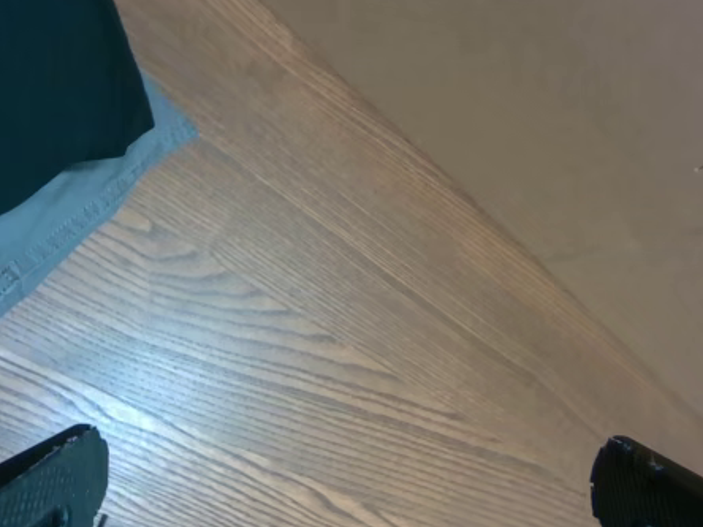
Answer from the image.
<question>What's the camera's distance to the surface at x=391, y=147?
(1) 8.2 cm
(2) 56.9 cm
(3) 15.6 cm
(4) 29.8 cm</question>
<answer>(2) 56.9 cm</answer>
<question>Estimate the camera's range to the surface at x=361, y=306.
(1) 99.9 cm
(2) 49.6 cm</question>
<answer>(2) 49.6 cm</answer>
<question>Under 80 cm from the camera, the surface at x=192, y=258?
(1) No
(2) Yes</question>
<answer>(2) Yes</answer>
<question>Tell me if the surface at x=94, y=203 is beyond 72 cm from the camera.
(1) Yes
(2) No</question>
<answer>(2) No</answer>
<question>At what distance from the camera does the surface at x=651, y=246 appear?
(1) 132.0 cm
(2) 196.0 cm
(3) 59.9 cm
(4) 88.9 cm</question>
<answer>(3) 59.9 cm</answer>
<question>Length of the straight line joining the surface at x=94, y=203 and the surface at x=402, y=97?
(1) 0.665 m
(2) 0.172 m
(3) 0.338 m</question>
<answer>(3) 0.338 m</answer>
